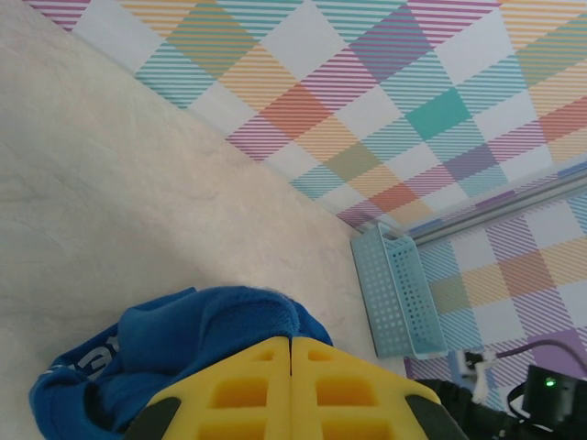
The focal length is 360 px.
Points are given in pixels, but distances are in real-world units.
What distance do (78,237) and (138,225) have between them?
0.073 meters

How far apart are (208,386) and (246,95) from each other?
21.38 inches

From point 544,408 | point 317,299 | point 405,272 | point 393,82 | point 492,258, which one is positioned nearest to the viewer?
point 544,408

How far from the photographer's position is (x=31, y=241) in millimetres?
332

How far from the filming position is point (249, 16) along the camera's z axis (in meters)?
0.455

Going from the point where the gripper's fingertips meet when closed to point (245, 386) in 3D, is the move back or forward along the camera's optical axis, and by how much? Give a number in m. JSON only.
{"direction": "back", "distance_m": 0.021}

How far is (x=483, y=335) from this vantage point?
809 mm

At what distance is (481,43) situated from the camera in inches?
19.88

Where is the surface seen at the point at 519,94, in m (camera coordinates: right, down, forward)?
(0.381, -0.208, 0.588)

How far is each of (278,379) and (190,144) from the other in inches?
20.63

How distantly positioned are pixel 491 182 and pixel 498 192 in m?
0.051

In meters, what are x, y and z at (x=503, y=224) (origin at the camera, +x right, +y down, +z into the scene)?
(0.525, 0.007, 0.870)

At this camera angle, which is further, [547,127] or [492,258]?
[492,258]

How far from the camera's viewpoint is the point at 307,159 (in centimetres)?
69.2

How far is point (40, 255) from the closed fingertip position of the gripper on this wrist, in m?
0.334

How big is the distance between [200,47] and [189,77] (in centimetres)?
5.2

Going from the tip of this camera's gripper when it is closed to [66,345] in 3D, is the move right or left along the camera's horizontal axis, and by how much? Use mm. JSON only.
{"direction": "left", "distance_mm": 201}

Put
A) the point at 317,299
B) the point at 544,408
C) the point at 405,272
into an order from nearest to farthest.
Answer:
the point at 544,408, the point at 317,299, the point at 405,272

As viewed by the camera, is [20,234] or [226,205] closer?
[20,234]

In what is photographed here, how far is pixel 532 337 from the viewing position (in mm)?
749

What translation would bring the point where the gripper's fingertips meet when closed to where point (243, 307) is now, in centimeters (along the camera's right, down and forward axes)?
(-1.5, -0.7, 2.3)

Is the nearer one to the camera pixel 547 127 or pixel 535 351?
pixel 547 127

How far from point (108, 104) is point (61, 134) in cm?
8.7

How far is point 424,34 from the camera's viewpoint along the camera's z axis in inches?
19.22

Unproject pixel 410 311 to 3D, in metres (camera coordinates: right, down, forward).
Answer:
(0.309, 0.228, 0.909)

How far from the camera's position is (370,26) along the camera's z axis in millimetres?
475

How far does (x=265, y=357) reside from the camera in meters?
0.080
